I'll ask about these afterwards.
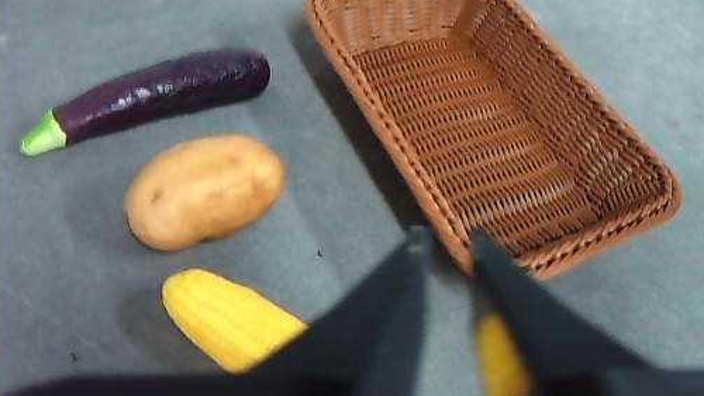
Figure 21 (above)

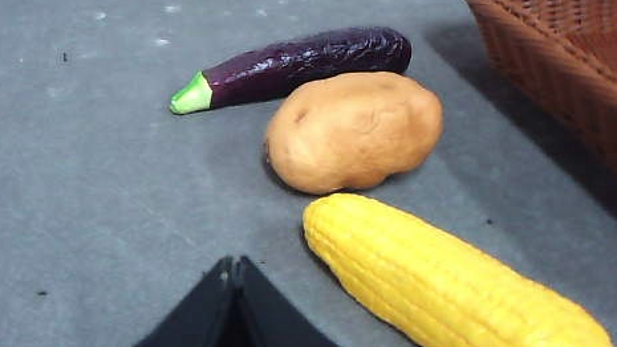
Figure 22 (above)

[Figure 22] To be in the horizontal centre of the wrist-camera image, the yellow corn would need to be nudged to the left.
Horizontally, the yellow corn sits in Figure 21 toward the left.
